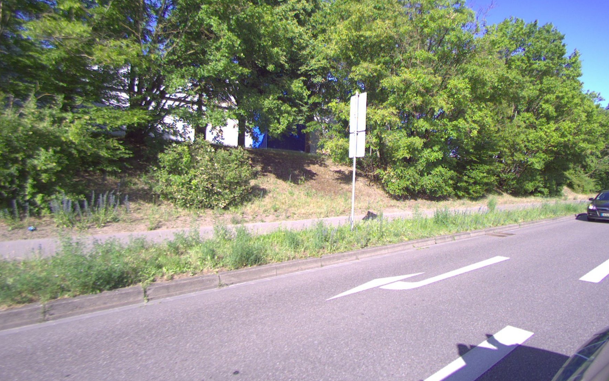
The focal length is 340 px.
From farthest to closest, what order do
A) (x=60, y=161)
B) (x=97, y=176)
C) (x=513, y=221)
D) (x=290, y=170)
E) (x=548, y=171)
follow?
(x=548, y=171) > (x=290, y=170) > (x=513, y=221) > (x=97, y=176) > (x=60, y=161)

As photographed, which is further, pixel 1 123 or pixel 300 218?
pixel 300 218

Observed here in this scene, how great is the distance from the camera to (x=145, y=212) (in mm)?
9245

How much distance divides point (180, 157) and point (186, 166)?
0.50 m

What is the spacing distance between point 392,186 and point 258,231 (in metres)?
10.3

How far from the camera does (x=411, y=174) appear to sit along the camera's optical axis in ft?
54.7

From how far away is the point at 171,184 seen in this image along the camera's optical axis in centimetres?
1028

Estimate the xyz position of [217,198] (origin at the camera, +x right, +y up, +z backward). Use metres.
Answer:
(-2.64, -0.24, -10.54)

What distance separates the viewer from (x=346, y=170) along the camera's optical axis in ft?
61.8

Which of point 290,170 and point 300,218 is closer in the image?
point 300,218

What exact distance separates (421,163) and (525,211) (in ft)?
16.4

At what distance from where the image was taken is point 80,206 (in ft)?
25.0

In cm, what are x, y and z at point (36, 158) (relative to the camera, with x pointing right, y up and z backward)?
(-594, 70, -771)

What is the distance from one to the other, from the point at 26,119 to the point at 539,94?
31353mm

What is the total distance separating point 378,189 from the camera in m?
17.6

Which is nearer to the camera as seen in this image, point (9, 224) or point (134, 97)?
point (9, 224)

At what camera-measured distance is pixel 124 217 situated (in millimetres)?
8679

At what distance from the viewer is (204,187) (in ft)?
37.2

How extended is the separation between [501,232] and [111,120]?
11923 mm

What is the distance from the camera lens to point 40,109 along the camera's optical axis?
30.0 ft

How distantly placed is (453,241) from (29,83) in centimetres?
1395

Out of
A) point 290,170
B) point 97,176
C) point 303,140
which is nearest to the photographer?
point 97,176

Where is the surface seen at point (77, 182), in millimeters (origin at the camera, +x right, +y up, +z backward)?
(-6132, 207, -9365)
